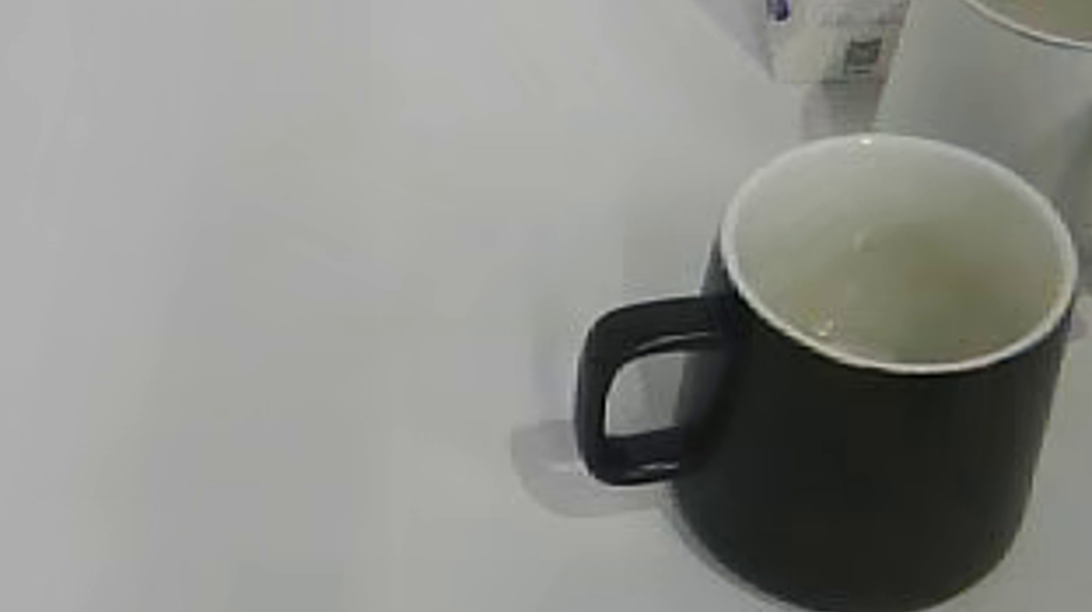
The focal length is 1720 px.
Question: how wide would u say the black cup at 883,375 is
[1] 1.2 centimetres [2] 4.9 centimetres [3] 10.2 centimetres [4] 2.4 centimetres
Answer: [3] 10.2 centimetres

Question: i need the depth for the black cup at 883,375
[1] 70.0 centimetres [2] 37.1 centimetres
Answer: [2] 37.1 centimetres

